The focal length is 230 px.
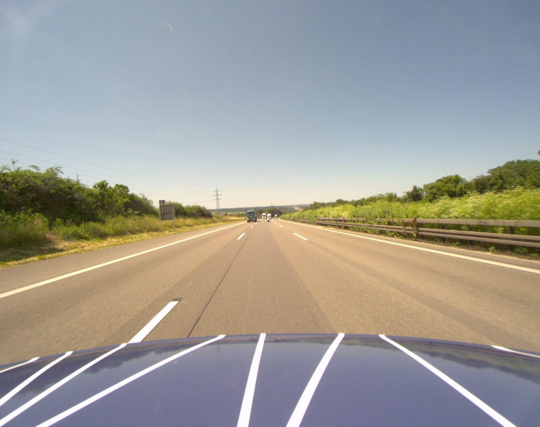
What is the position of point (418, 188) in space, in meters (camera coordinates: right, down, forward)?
(32.44, -5.35, 52.18)

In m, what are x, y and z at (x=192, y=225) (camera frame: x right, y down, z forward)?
(-13.69, 2.19, 40.15)

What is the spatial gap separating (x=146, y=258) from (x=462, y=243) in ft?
41.4

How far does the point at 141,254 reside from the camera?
35.8 feet

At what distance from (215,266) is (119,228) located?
56.7 ft

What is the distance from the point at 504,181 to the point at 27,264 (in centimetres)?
4893

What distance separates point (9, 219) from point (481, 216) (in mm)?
23539

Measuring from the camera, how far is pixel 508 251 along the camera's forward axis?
7952 mm

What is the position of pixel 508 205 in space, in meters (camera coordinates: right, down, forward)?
(7.53, -0.25, 7.58)

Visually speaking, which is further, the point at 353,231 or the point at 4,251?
the point at 353,231

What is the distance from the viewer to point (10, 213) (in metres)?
14.4

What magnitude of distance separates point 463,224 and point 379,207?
831 centimetres

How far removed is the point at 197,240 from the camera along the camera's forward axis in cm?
1721

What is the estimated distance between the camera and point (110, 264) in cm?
884

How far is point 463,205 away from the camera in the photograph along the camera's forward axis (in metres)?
10.3

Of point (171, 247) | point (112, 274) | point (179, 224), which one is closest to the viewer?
point (112, 274)

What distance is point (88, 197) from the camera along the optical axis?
71.0ft

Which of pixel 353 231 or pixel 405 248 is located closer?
pixel 405 248

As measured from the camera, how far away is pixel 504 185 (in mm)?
32761

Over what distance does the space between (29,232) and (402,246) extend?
19.8m

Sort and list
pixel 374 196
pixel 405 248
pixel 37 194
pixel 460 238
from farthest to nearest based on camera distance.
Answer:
pixel 374 196 > pixel 37 194 > pixel 405 248 > pixel 460 238

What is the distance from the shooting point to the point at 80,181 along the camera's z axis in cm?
1986
